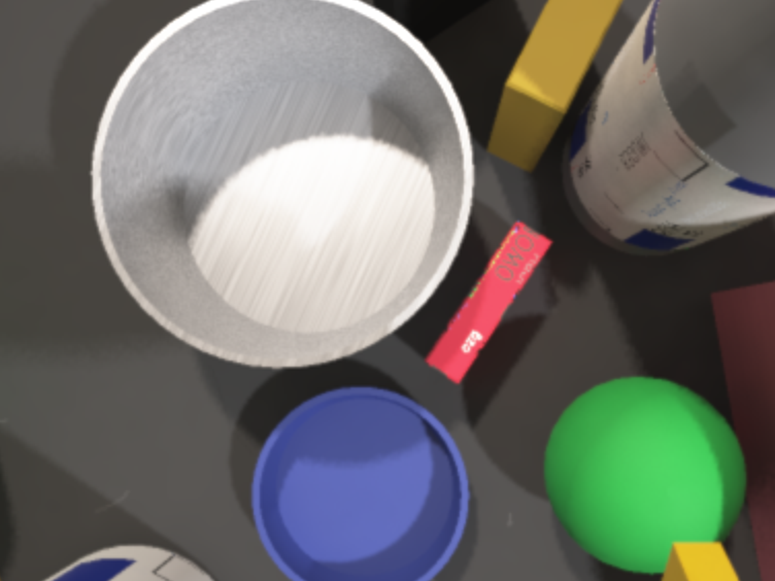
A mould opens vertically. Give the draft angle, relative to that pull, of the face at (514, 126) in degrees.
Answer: 0 deg
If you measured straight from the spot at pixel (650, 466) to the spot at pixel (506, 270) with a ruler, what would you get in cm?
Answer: 7.1 centimeters
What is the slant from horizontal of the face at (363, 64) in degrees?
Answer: 77 deg
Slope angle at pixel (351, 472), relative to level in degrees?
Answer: 0 deg
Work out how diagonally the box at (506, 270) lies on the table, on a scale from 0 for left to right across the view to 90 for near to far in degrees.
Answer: 56 deg
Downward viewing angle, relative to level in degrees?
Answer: 84 deg
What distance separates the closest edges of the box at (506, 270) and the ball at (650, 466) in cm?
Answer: 3.1 centimeters
